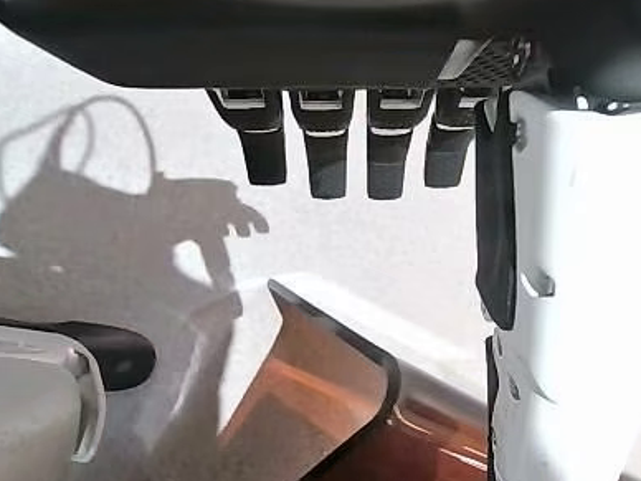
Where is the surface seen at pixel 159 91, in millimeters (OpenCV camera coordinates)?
(-177, -165, 594)

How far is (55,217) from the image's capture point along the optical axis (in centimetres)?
55.2

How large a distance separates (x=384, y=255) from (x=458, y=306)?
0.465 ft

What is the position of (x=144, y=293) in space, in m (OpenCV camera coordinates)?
(-0.187, 0.056, 0.579)

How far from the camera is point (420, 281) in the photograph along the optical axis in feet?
2.35

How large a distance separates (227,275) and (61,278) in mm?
164

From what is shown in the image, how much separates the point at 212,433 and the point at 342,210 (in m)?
0.30

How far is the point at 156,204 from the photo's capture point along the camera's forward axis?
1.927ft

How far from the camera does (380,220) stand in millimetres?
695

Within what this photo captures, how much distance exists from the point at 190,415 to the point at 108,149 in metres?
0.30

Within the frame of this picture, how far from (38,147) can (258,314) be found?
285mm

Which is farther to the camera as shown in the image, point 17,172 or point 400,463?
point 17,172

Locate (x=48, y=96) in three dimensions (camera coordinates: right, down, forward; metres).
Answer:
(-0.274, -0.147, 0.555)

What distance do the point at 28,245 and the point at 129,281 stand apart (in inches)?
3.88

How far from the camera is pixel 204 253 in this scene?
1.983ft

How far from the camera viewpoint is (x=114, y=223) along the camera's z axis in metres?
0.57

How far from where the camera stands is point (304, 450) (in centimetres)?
64.0

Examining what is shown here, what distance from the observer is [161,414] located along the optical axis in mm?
582

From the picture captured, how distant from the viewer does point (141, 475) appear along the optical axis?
57.2 centimetres
